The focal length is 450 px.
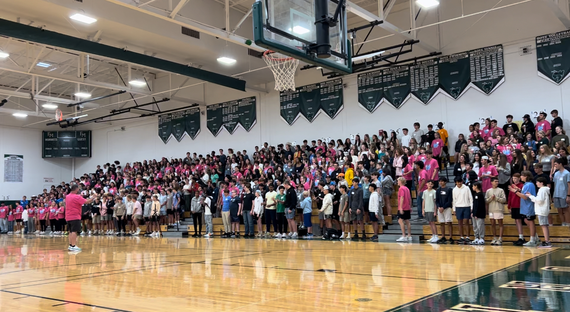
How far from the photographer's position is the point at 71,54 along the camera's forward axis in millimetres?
20312

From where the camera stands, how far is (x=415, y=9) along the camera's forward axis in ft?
54.6

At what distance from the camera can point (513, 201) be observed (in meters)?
9.90

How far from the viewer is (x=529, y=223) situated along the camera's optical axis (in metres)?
9.43

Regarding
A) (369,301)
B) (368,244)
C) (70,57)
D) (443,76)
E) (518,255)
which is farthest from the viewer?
(70,57)

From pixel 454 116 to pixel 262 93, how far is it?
9036 millimetres

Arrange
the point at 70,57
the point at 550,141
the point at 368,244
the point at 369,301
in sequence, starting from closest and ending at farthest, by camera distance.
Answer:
the point at 369,301 → the point at 368,244 → the point at 550,141 → the point at 70,57

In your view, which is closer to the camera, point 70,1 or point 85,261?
point 85,261

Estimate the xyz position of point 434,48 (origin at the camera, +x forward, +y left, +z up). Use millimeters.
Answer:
(16328, -5382, 3890)

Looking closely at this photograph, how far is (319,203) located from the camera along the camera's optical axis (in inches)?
521

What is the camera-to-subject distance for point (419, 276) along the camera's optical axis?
18.6ft

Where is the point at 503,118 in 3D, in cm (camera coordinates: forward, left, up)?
(1519, -734, 127)

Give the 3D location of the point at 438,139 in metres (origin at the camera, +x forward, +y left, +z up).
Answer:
(14.98, -5.08, 0.56)

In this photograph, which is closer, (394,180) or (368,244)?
(368,244)

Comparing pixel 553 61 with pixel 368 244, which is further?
pixel 553 61

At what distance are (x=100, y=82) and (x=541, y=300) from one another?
17.2 metres

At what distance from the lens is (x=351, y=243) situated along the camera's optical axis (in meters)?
11.0

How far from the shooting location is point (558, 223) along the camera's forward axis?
10.1 m

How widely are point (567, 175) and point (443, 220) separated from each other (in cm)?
275

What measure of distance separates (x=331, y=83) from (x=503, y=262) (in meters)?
13.3

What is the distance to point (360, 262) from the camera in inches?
288

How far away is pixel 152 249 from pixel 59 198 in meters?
14.8

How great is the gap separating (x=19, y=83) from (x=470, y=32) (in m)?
23.1
